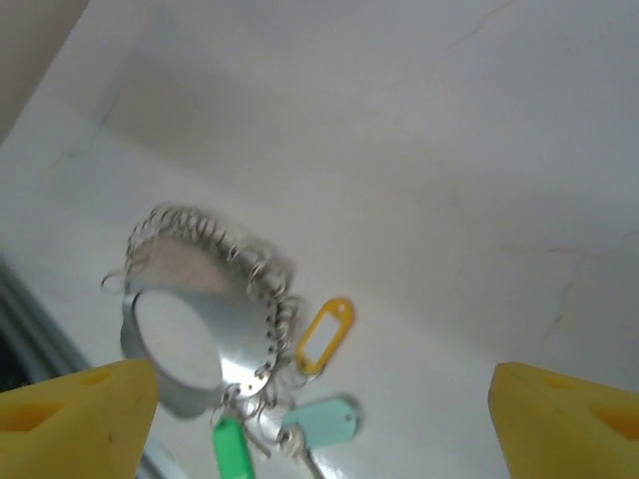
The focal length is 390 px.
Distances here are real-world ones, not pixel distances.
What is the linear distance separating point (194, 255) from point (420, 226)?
17.4 centimetres

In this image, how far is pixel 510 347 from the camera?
191 millimetres

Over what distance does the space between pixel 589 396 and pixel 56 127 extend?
57.2 cm

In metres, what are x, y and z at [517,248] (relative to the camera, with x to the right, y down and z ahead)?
(0.104, 0.005, 0.203)

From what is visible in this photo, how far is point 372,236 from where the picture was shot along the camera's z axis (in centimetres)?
24.2

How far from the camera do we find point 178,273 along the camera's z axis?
30.7 centimetres

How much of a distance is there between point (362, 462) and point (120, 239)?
277 millimetres

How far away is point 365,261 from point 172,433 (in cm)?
17.7

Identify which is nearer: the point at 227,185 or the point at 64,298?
the point at 227,185

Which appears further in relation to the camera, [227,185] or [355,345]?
[227,185]

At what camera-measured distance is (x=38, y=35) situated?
1.966ft

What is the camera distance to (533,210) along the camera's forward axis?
20.5cm

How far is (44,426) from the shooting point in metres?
0.062

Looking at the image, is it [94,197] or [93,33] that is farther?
[93,33]

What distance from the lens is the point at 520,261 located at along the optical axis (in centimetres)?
20.1

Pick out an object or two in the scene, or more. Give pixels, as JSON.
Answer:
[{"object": "keyring", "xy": [190, 319]}]

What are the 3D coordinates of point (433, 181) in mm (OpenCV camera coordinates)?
(70, -35, 235)

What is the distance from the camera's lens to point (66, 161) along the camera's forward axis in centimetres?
43.9
